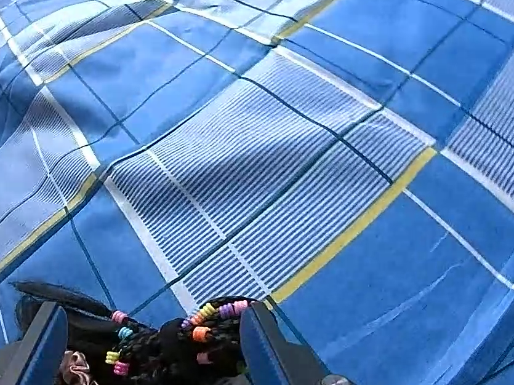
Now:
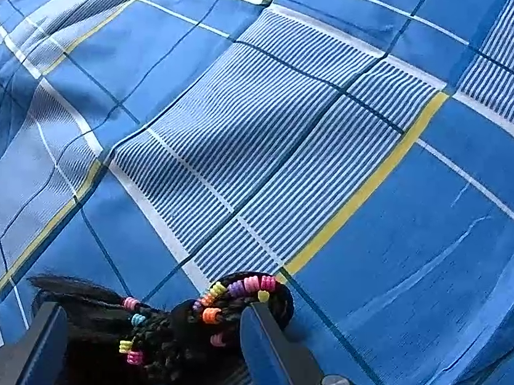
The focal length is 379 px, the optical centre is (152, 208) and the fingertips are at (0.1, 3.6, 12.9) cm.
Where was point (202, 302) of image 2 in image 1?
[192, 321]
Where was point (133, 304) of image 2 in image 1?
[121, 317]
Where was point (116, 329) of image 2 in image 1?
[103, 341]
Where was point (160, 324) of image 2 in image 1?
[149, 338]
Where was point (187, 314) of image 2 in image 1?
[177, 331]
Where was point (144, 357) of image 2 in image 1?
[130, 369]
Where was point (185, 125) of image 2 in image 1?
[185, 152]
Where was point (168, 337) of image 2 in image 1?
[155, 351]
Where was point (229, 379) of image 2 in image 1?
out of view
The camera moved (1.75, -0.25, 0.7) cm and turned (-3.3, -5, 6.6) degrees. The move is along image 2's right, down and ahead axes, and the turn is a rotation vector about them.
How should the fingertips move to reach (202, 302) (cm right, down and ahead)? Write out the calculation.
In image 1: (192, 321)
Lens distortion: small
With the camera's turn undone = (192, 321) rotated by (3.3, 5, -6.6) degrees = (236, 292)
Parallax in x = 236 − 202 = 34 px
Pixels from centre = 236 − 152 = 84 px
Depth = (focal length × move right − pixels from centre × move ahead) / parallax = (379 × 1.75 − 84 × 0.7) / 34 = (663.25 − 58.8) / 34 = 604.45 / 34 = 17.8 cm
Right of the camera ≈ 2.4 cm
Down from the camera ≈ 4.6 cm
Offset = (right, down, depth) − fingertips = (2.4, 4.6, 17.8) − (0.1, 3.6, 12.9) = (2.3, 1.0, 4.9) cm
Between the fingers? no
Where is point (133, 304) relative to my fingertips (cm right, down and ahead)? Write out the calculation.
In image 1: (121, 317)
Lens distortion: small
With the camera's turn undone = (121, 317) rotated by (3.3, 5, -6.6) degrees = (166, 294)
Parallax in x = 166 − 133 = 33 px
Pixels from centre = 166 − 152 = 14 px
Depth = (focal length × move right − pixels from centre × move ahead) / parallax = (379 × 1.75 − 14 × 0.7) / 33 = (663.25 − 9.8) / 33 = 653.45 / 33 = 19.8 cm
Right of the camera = (x − centre x) × depth / focal length = (133 − 152) × 19.8 / 379 = -1.0 cm
Down from the camera = (y − centre y) × depth / focal length = (304 − 208) × 19.8 / 379 = 5.0 cm
Offset = (right, down, depth) − fingertips = (-1.0, 5.0, 19.8) − (0.1, 3.6, 12.9) = (-1.1, 1.4, 6.9) cm
Between the fingers? no
